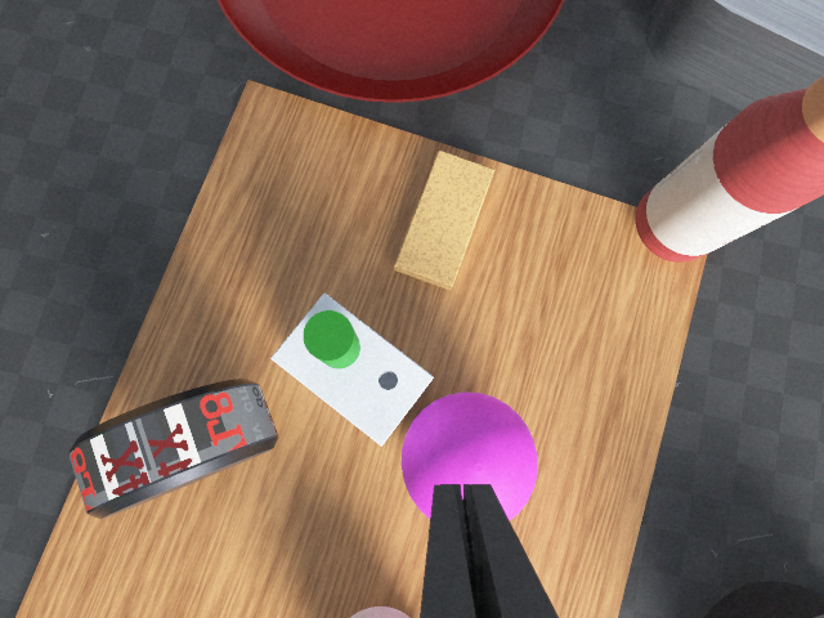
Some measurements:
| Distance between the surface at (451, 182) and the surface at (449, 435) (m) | 0.148 |
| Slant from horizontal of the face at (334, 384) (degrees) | 0 |
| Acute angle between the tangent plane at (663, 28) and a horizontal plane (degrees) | 90 |
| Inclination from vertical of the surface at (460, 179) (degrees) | 90 |
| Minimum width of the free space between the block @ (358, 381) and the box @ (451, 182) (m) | 0.040 |
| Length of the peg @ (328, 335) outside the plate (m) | 0.042 |
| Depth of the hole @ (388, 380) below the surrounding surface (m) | 0.011 |
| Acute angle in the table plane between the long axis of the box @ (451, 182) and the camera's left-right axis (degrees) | 70 |
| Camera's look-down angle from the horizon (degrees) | 80 |
